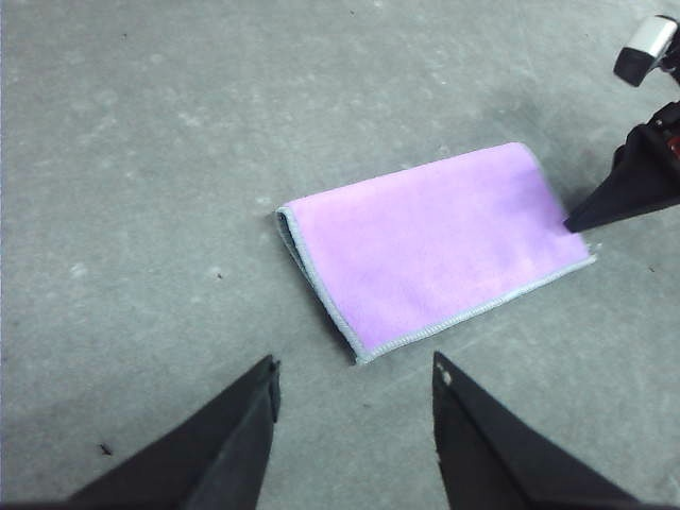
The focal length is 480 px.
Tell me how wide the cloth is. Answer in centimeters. Probably around 12.7 cm.
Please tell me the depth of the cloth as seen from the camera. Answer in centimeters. About 35.0 cm from the camera.
